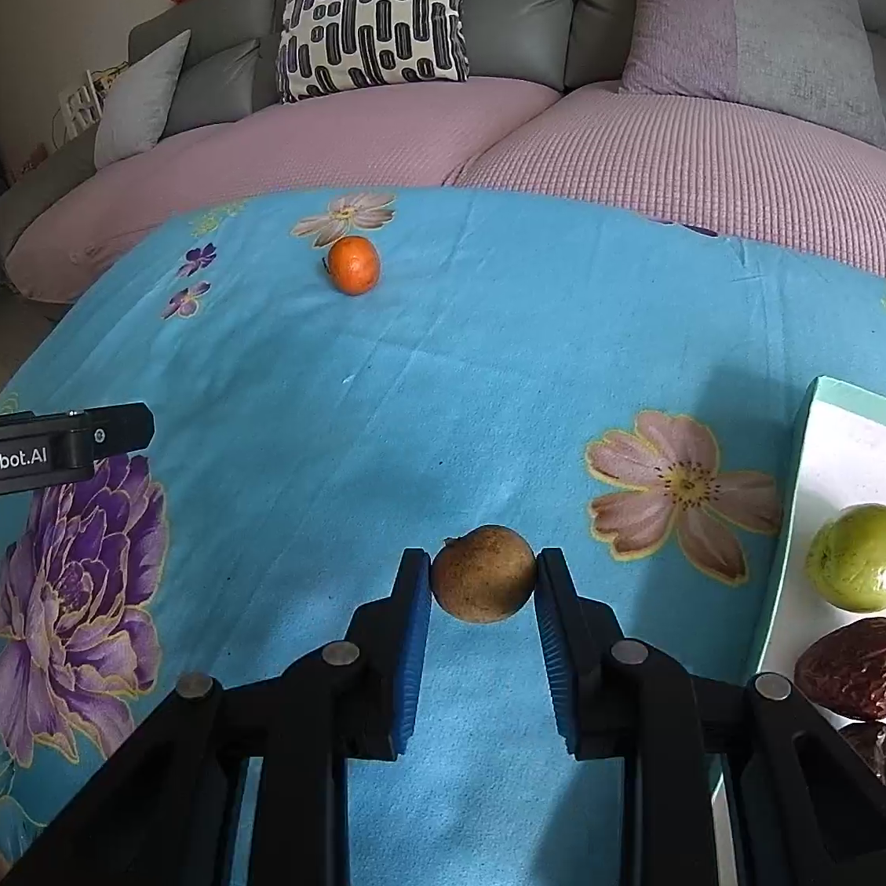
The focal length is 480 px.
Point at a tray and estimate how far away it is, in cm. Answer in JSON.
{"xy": [861, 446], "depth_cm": 16.6}
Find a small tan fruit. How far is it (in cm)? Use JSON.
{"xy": [486, 570], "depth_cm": 11.0}
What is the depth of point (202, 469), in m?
0.211
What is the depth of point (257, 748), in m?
0.062
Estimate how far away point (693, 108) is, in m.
0.449
